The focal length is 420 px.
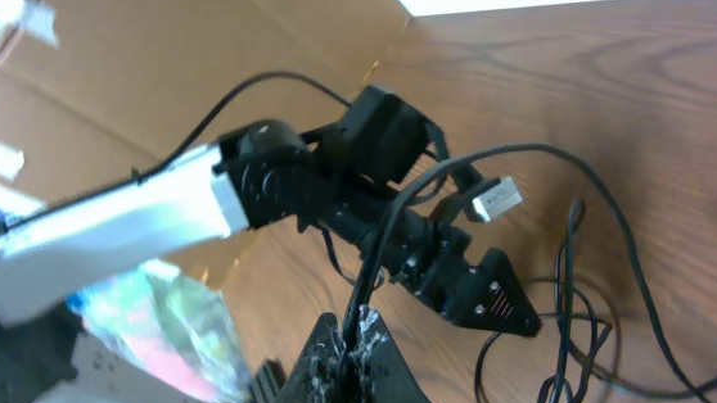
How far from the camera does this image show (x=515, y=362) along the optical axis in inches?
17.14

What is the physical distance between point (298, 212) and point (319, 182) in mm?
26

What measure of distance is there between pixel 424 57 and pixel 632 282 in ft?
2.06

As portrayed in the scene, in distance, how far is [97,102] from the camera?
79.2 cm

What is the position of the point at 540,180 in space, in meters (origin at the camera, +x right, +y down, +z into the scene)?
(0.226, -0.027, 0.528)

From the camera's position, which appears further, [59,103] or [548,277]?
[59,103]

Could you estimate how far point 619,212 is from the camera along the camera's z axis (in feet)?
1.44

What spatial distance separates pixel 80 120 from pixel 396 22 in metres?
0.73

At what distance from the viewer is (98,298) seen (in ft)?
2.98

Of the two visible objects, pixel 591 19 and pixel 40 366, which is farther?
pixel 591 19

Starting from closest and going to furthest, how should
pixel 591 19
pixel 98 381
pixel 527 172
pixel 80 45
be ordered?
pixel 98 381 < pixel 527 172 < pixel 591 19 < pixel 80 45

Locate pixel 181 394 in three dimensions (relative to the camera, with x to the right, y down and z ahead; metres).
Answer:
(-0.181, 0.198, 0.419)

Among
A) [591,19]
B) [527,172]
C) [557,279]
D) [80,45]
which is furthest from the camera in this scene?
[80,45]

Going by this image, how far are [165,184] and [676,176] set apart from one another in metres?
0.47

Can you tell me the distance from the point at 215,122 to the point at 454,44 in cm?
52.9

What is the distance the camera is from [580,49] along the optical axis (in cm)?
59.2

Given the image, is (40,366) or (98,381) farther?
(98,381)

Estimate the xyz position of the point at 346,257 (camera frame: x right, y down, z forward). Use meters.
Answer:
(-0.022, 0.096, 0.720)

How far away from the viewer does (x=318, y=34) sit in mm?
944

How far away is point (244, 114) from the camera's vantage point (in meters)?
0.93

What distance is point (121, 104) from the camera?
2.668ft

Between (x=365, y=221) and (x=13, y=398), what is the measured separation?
27.0 centimetres

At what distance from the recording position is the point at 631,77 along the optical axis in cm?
51.2
